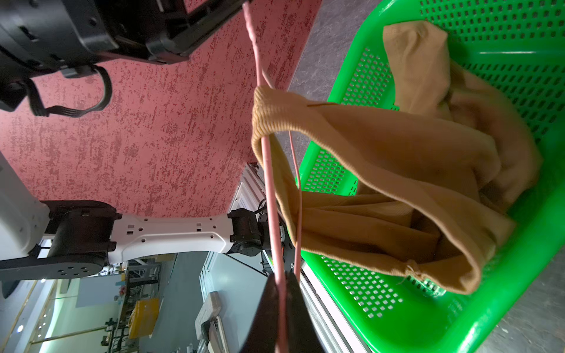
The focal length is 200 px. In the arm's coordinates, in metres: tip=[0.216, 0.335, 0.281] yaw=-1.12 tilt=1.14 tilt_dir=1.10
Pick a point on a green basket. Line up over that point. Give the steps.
Green basket: at (507, 37)
Going straight down, the gripper lands at: (415, 269)
Gap right in the picture ≈ 0.111 m
Gap up in the picture ≈ 0.226 m
Picture right, in the arm's axes = (cos(yaw), sin(yaw)) = (cos(-1.12), sin(-1.12)) = (0.436, -0.900)
Picture up, in the arm's axes = (-sin(yaw), cos(yaw)) = (0.900, 0.436)
Move = gap right * picture right + gap up * picture up = 0.111 * (0.436, -0.900) + 0.226 * (0.900, 0.436) = (0.252, -0.001) m
New position = tip + move = (0.216, 0.335) + (0.252, -0.001) = (0.468, 0.334) m
Distance to move = sqrt(0.252^2 + (-0.001)^2) = 0.252 m
Lined up already (within 0.02 m)? 0.252 >= 0.02, so no
